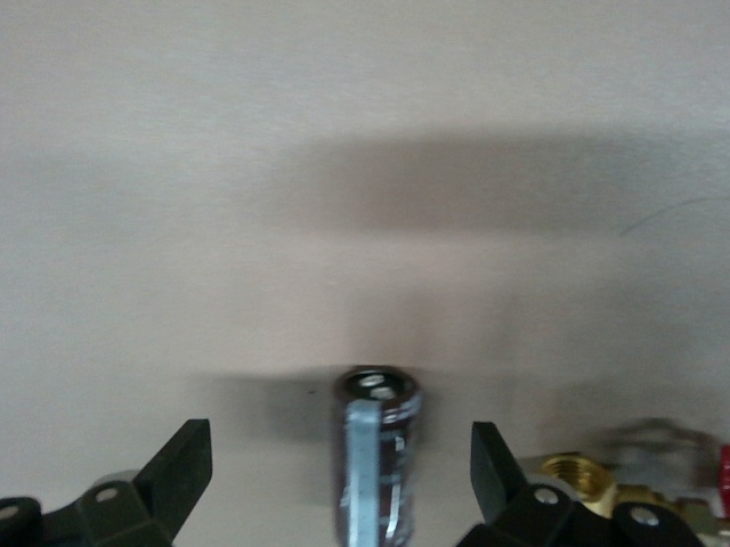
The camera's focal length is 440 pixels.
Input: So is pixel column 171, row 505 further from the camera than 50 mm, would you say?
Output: yes
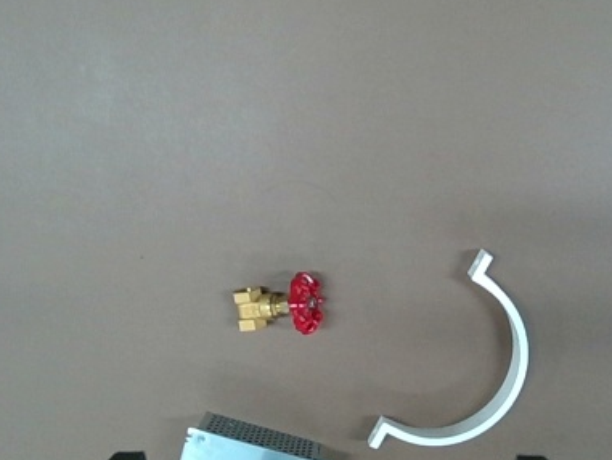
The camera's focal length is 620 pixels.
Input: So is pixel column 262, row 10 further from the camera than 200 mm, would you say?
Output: yes
